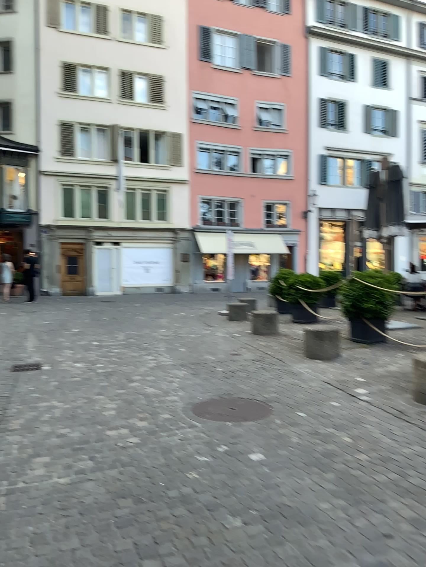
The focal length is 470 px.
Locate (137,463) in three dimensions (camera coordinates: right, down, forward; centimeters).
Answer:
(-50, 125, 319)

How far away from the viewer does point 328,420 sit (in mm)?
4074

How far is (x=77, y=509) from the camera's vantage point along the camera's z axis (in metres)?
2.61

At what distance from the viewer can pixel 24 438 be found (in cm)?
380

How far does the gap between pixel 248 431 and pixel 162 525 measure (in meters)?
1.46

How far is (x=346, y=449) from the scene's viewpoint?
3.41 meters

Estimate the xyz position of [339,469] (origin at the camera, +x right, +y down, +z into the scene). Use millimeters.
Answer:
(819, 1239, 3051)

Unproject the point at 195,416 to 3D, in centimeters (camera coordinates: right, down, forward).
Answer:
(-15, 120, 409)

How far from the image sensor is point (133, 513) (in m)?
2.55

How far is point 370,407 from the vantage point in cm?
447

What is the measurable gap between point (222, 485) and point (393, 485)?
3.32ft

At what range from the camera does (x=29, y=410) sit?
453cm

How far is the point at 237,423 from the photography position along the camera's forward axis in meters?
3.91

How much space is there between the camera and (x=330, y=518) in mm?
2443
